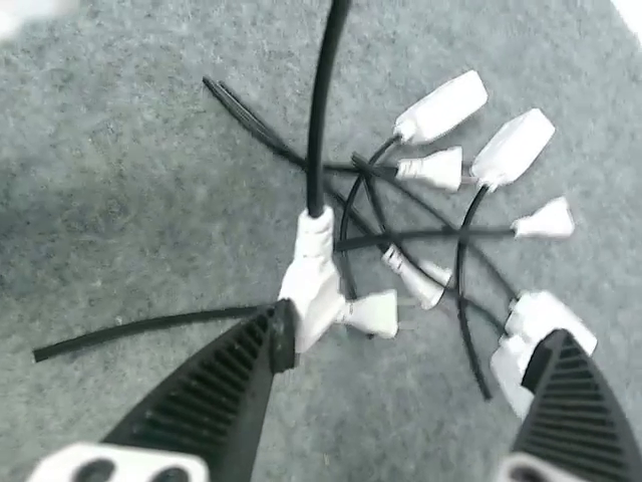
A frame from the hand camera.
pixel (x=408, y=153) depth (from camera) (inches) ... 11
the smooth white bigger plug at (x=313, y=271) vs pixel (x=170, y=203) nearer ... smooth white bigger plug at (x=313, y=271)
pixel (x=103, y=170) camera range (inches) ... 9
sensor-to-pixel (x=402, y=398) distance (inches) ... 10
pixel (x=335, y=332) camera range (inches) ... 9
